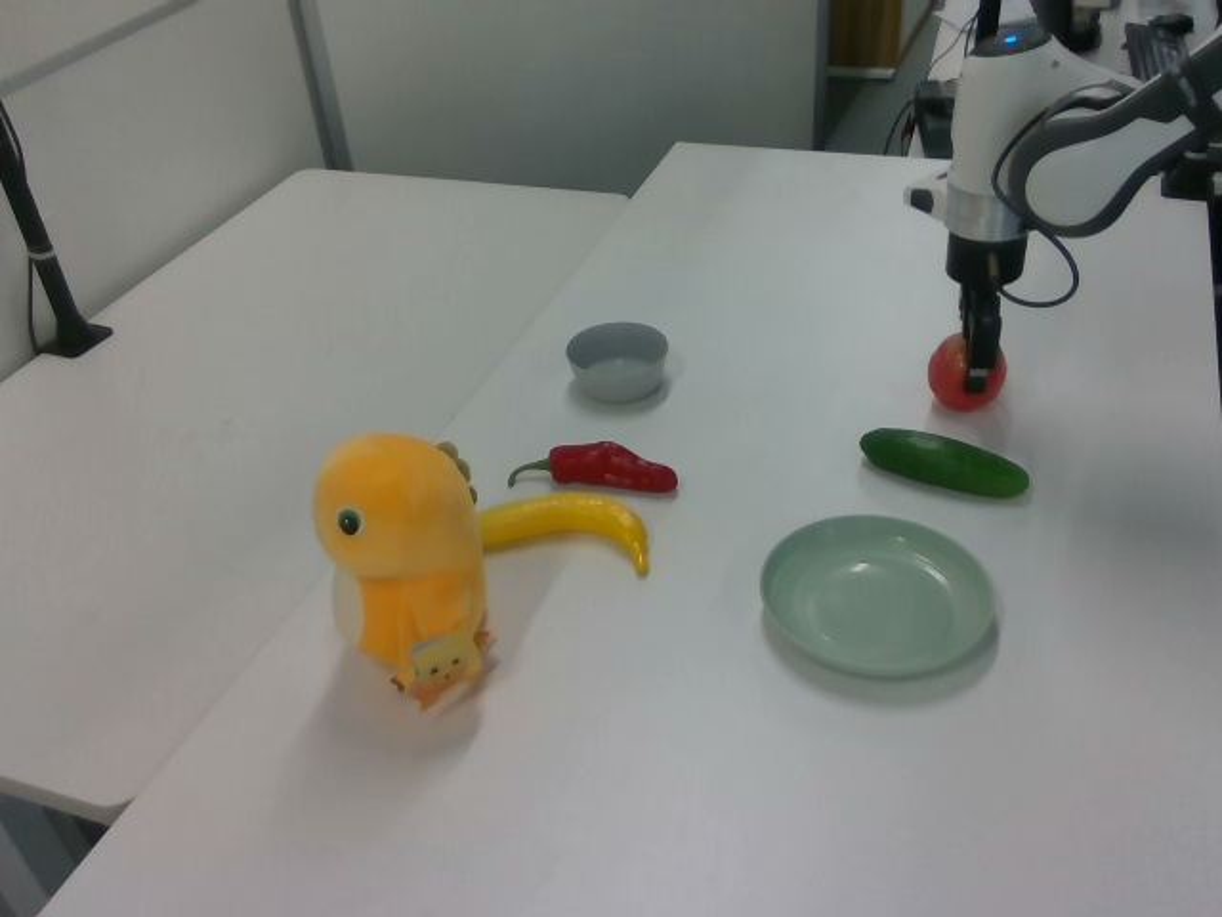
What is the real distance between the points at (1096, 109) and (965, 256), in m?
0.200
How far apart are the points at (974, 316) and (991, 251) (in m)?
0.066
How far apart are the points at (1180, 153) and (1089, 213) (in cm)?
7.9
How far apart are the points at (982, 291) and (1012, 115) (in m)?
0.182
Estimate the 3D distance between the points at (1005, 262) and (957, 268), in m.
0.046
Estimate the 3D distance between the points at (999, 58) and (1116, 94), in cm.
10.2
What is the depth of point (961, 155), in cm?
108.0
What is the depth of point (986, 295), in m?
1.146
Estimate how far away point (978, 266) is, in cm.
113.0
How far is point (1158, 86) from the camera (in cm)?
89.3
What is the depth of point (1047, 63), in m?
1.007
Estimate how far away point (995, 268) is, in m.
1.128
